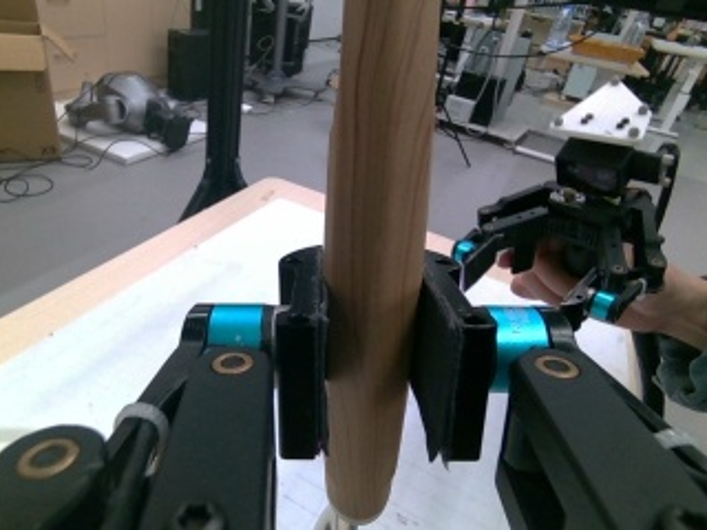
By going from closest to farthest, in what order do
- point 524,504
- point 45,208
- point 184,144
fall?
1. point 524,504
2. point 45,208
3. point 184,144

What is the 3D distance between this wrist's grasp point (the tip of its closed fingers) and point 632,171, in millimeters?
269

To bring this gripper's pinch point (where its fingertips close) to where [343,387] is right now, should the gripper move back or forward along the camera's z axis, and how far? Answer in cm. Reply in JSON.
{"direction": "back", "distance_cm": 1.9}

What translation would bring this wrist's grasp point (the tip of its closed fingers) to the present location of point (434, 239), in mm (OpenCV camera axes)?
(120, -46, 628)

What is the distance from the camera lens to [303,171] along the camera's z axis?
249.0 centimetres

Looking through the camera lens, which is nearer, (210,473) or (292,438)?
(210,473)

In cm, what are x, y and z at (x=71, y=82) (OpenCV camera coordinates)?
(-157.6, -102.0, 255.3)

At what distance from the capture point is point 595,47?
3.028 meters

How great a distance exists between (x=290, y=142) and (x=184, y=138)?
25.65 inches

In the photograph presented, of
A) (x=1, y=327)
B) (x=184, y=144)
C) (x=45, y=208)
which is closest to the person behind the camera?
(x=1, y=327)

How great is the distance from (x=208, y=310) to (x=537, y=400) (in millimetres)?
54

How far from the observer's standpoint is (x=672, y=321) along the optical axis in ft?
1.256

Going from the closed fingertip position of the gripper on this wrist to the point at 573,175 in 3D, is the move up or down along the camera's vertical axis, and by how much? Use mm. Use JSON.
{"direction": "up", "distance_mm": 66}

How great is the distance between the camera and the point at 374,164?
80 millimetres

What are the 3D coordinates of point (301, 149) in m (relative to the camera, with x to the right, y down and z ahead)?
(-0.304, -0.667, 2.746)

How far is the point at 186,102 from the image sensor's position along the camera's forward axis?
3.123 meters

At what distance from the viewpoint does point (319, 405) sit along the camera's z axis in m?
0.081

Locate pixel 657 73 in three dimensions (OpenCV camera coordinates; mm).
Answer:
(2983, -1887, 4924)

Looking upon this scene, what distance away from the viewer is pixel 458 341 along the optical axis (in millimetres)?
76

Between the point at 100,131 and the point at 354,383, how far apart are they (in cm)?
265.6

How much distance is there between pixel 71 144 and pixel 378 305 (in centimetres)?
255.9

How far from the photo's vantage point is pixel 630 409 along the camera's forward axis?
7.0cm

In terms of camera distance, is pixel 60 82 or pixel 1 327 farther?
pixel 60 82

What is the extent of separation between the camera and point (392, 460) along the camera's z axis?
10.7 centimetres

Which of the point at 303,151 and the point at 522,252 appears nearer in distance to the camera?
the point at 522,252

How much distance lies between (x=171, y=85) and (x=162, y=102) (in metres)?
0.812

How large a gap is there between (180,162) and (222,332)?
2.399 metres
